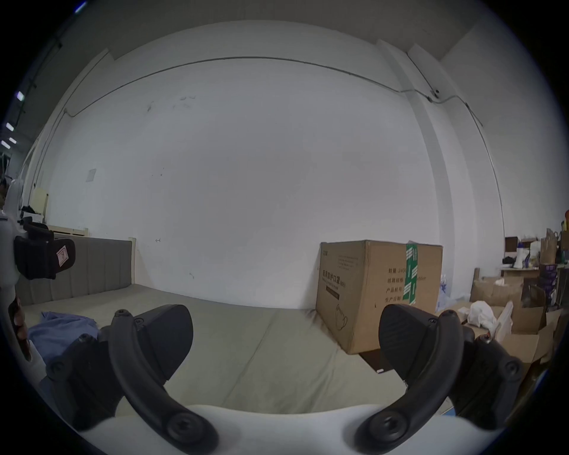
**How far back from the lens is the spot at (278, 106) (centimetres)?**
130.3 centimetres

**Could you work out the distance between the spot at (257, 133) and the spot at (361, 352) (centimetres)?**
161.1 centimetres

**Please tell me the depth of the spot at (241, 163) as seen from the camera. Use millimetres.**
1220 millimetres

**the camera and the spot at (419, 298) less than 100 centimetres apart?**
yes

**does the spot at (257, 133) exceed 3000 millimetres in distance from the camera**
no

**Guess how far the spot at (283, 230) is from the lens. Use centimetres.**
119.8 centimetres

